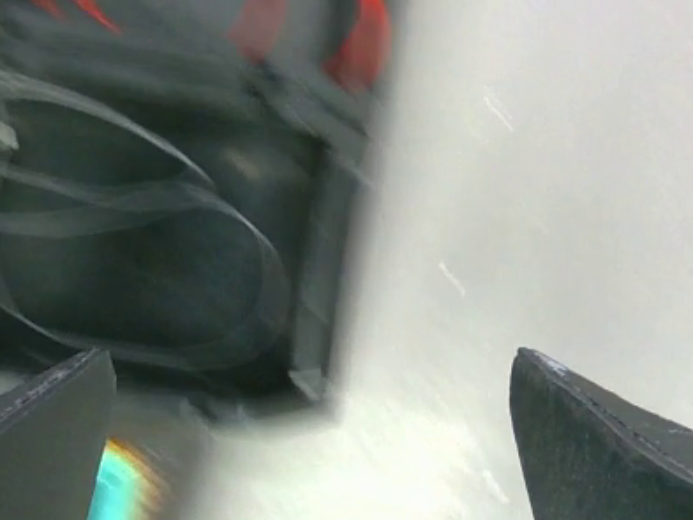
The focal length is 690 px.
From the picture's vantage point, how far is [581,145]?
0.356m

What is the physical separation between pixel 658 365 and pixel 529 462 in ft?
0.866

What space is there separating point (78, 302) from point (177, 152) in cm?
8.0

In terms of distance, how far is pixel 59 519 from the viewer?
11.5 centimetres

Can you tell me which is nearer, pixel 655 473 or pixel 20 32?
pixel 655 473

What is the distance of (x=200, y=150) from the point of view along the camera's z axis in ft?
1.017

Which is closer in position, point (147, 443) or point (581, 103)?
point (147, 443)

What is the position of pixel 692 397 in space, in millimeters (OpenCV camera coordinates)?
(182, 73, 372)

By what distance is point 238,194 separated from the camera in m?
0.315

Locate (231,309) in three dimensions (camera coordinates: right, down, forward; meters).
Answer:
(-0.053, 0.023, 0.315)

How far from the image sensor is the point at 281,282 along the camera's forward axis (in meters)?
0.320

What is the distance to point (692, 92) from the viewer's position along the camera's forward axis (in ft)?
1.216

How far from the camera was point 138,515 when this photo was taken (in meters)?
0.293

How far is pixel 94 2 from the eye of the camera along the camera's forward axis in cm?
30.0

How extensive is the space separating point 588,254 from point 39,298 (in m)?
0.266

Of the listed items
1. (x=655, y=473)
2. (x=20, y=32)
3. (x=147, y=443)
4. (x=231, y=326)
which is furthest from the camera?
(x=231, y=326)

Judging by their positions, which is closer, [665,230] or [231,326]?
[231,326]

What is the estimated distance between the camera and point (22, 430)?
0.101 metres

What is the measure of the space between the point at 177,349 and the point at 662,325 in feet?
0.815

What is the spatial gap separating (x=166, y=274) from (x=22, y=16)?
0.125 meters

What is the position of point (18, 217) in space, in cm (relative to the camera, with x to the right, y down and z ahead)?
(-14.4, -1.9, 29.3)

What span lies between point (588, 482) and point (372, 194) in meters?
0.235

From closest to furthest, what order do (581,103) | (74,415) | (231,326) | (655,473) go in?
(655,473), (74,415), (231,326), (581,103)
